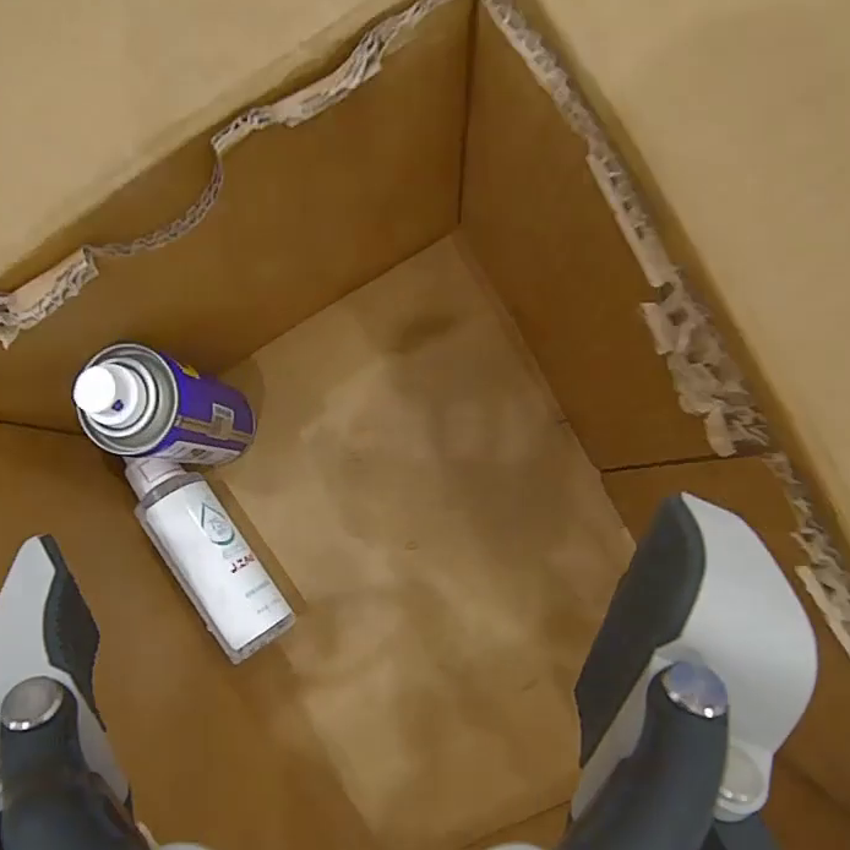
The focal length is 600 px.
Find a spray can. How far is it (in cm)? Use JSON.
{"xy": [141, 403], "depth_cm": 22.0}
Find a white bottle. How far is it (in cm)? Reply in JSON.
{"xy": [239, 600], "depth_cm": 28.0}
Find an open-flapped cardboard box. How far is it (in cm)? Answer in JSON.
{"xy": [767, 183], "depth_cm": 14.2}
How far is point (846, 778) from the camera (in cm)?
19.1
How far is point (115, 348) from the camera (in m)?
0.223
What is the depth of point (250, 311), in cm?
26.8
